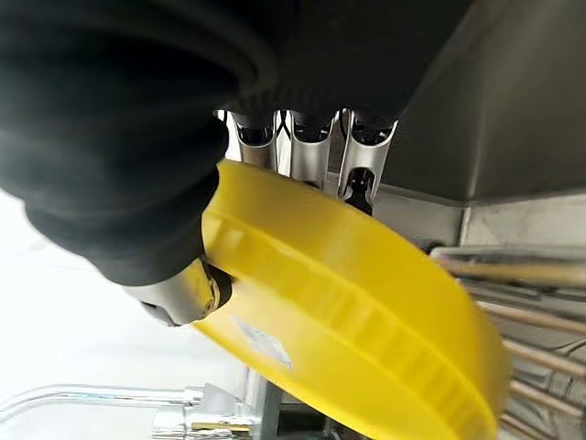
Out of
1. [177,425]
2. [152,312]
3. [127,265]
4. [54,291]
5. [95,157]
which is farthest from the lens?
[54,291]

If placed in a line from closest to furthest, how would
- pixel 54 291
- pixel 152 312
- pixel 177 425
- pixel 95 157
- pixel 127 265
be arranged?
pixel 95 157 < pixel 127 265 < pixel 152 312 < pixel 177 425 < pixel 54 291

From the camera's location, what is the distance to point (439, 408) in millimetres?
104

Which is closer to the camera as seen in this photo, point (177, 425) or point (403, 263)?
point (403, 263)

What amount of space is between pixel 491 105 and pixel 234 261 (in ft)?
0.581

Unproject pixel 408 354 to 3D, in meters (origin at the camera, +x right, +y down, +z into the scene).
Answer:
(0.045, 0.041, 0.098)

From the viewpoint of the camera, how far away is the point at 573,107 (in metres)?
0.152

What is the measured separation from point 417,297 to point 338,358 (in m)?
0.039

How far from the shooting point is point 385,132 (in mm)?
112

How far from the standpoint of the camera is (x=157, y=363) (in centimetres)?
44.5

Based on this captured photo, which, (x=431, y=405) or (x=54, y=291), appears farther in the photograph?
(x=54, y=291)

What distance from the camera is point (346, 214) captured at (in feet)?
0.341

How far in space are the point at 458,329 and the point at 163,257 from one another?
10.2cm

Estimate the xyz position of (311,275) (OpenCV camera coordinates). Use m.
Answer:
(0.012, 0.014, 0.098)

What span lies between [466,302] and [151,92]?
0.398ft

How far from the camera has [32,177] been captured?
4.4 centimetres

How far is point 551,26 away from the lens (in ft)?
0.371

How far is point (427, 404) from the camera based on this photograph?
0.104 meters

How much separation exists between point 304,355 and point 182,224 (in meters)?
0.099

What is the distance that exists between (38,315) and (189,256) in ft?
1.558

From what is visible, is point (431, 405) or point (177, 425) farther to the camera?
point (177, 425)

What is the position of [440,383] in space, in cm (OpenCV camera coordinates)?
(5.7, 5.2, 10.1)

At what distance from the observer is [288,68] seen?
2.65 inches
